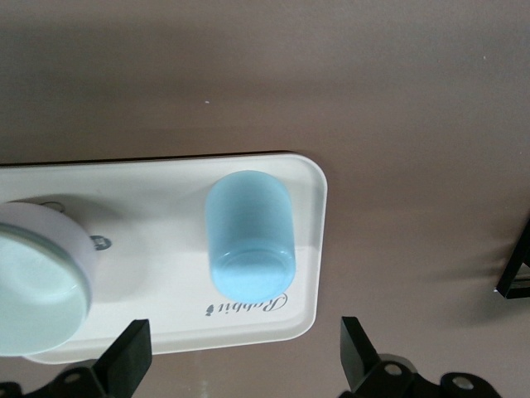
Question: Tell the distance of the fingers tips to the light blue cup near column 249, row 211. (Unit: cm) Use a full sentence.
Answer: Right now, the light blue cup near column 249, row 211 is 8.0 cm from the gripper tips.

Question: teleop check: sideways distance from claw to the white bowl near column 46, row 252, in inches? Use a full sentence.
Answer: To line the gripper up with the white bowl near column 46, row 252, it needs to move 5.4 in left.

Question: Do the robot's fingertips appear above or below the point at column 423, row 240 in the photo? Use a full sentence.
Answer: In the photo, the robot's fingertips are below the point at column 423, row 240.

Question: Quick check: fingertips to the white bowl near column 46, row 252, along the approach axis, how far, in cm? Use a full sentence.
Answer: To be level with the white bowl near column 46, row 252, the gripper must still advance 5.1 cm.

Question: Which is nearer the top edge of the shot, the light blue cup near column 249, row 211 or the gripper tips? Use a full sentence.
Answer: The light blue cup near column 249, row 211 is closer to the top edge than the gripper tips.

